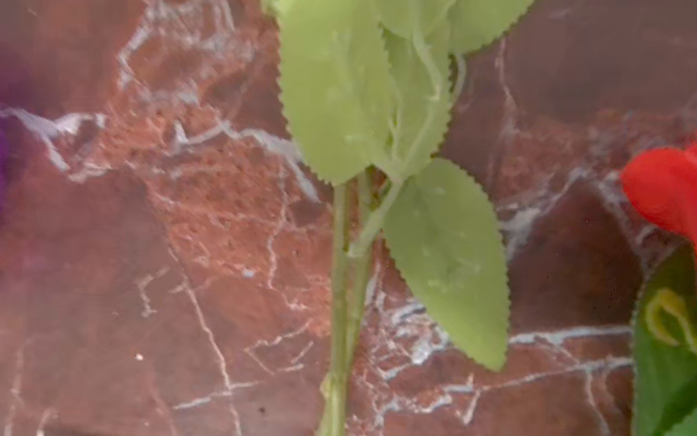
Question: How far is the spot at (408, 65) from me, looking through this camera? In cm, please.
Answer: Approx. 13.3 cm

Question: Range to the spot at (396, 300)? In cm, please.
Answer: Approx. 17.0 cm

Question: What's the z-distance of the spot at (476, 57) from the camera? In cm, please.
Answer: Approx. 17.1 cm

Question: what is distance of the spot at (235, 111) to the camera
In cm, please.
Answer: Approx. 17.3 cm

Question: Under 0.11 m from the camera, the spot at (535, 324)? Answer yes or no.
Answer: No

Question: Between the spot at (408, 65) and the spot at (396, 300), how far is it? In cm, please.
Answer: Approx. 6.7 cm

